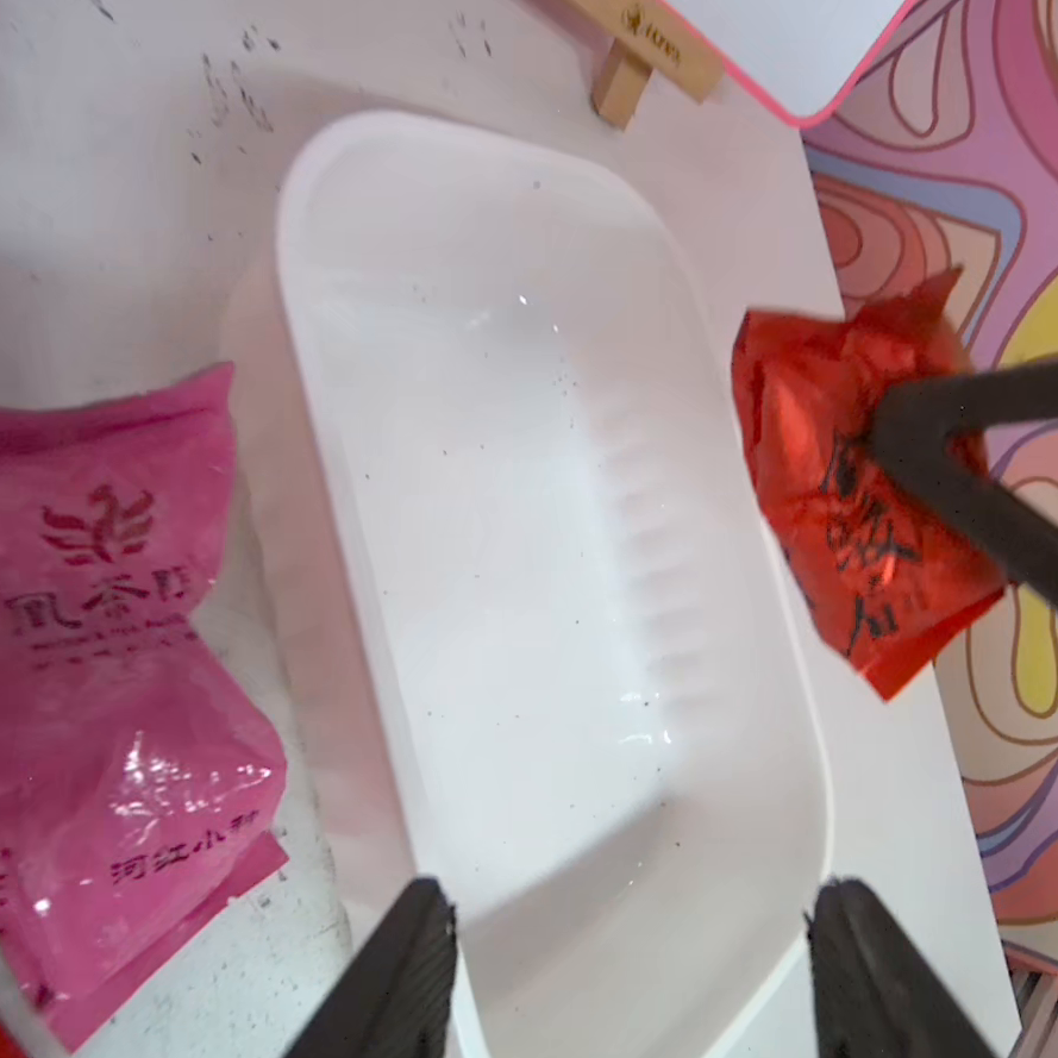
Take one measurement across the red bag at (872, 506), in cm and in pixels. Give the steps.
Actual size ~ 8.2 cm
Edge pixels: (844, 323), (901, 688)
Size in pixels = sqrt((901 - 844)**2 + (688 - 323)**2) = 369 px
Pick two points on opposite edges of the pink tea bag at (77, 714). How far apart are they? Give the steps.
Actual size ~ 11.4 cm
Edge pixels: (36, 412), (118, 1006)
Size in pixels = sqrt((118 - 36)**2 + (1006 - 412)**2) = 600 px
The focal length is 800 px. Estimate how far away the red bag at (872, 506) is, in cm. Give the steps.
Distance from the camera = focal length * actual size / size in pixels = 800 * 8.2 / 369 = 17.8 cm
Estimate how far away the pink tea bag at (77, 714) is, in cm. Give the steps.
Distance from the camera = focal length * actual size / size in pixels = 800 * 11.4 / 600 = 15.2 cm
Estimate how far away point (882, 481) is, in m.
0.180
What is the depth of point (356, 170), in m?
0.212
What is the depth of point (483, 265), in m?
0.285
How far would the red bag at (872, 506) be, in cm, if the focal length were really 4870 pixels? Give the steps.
Distance from the camera = focal length * actual size / size in pixels = 4870 * 8.2 / 369 = 108.2 cm
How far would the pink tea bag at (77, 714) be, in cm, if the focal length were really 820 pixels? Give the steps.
Distance from the camera = focal length * actual size / size in pixels = 820 * 11.4 / 600 = 15.6 cm
